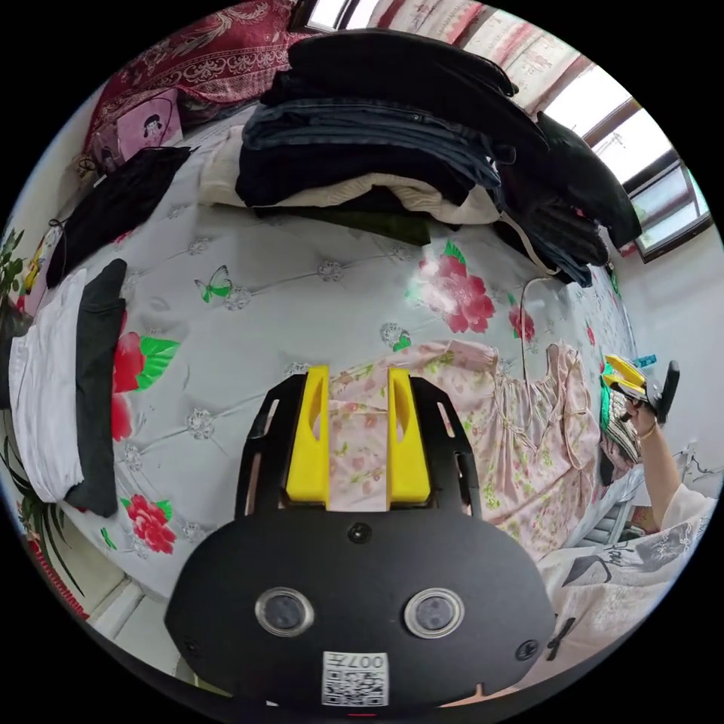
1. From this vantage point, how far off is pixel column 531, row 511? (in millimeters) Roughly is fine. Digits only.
262
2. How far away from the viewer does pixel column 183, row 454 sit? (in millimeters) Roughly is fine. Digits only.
179
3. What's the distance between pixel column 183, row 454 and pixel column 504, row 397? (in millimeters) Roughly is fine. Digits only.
461
